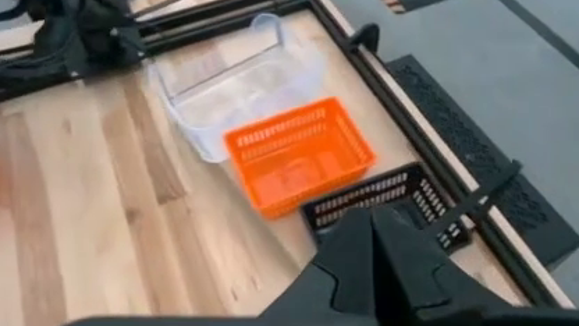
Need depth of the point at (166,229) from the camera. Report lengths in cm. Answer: 59.8 cm.
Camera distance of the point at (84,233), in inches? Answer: 23.6 in.
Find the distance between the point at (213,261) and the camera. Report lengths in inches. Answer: 22.4 in.
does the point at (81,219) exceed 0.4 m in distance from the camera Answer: Yes.
